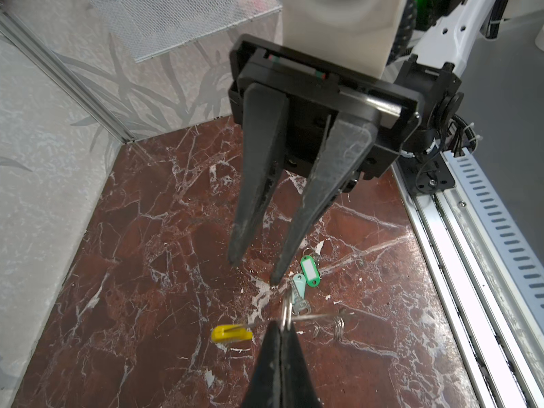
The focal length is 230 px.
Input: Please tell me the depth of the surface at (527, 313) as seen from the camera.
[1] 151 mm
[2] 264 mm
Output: [2]
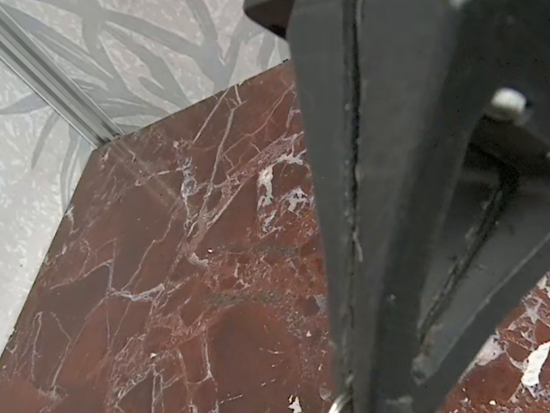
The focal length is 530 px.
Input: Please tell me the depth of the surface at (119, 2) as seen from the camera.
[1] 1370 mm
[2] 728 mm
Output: [2]
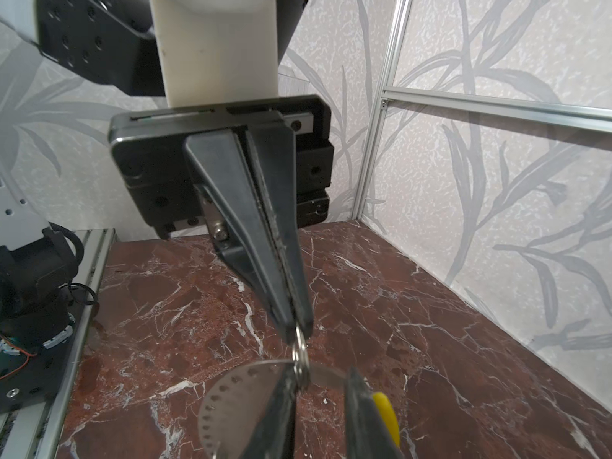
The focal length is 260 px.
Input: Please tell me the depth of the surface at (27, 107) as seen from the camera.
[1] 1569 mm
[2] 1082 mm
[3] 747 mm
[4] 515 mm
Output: [4]
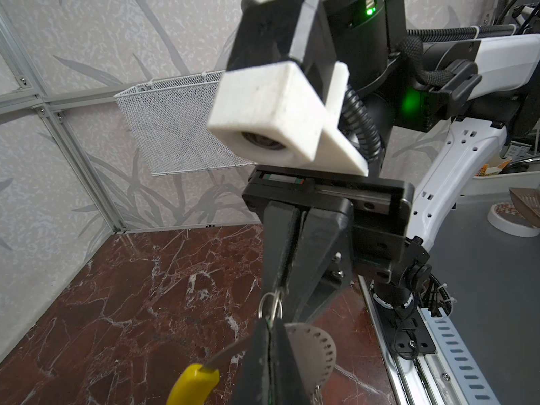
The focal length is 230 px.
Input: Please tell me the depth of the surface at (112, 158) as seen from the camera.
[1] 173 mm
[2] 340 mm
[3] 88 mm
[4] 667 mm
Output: [4]
